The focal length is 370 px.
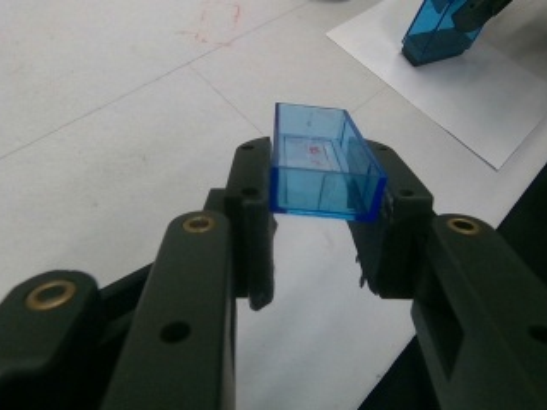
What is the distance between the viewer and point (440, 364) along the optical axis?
0.071 meters

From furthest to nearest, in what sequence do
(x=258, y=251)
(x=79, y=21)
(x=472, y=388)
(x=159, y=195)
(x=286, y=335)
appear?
1. (x=79, y=21)
2. (x=159, y=195)
3. (x=286, y=335)
4. (x=258, y=251)
5. (x=472, y=388)

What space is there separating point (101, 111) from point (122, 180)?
4.7 centimetres

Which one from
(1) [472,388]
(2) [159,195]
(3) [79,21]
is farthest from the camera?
(3) [79,21]

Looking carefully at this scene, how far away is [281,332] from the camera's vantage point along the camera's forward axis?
16.5 centimetres

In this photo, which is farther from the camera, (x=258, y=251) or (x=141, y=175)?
(x=141, y=175)

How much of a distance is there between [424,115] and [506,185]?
6.6 cm

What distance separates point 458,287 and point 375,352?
0.377ft

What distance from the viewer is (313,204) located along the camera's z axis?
0.091 m

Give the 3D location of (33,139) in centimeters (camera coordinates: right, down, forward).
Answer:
(-12.4, -3.4, 19.4)

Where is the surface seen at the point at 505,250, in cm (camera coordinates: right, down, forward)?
(4.5, 0.9, 7.1)

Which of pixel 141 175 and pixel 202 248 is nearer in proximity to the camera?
pixel 202 248

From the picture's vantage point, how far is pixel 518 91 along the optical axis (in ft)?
0.860

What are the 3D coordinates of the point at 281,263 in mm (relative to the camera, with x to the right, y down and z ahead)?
(4, 29, 180)

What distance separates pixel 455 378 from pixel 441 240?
2.6 centimetres

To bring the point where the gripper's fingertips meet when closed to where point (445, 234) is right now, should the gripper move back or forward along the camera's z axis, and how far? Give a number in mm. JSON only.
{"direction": "back", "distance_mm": 32}

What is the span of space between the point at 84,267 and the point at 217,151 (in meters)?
0.087

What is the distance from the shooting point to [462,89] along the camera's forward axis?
25.5 cm

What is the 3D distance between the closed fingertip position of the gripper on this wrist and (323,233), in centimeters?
8.7

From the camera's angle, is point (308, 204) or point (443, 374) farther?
point (308, 204)

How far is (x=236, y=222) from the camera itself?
8.5cm

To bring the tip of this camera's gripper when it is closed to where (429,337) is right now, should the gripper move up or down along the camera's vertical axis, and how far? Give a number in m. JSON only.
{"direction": "down", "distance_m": 0.032}

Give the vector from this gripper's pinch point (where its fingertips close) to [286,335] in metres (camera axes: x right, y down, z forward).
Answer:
(-0.002, 0.063, 0.057)

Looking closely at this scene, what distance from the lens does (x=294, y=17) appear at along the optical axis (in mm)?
266

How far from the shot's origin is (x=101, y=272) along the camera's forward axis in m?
0.167

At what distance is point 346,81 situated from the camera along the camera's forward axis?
24.4 cm
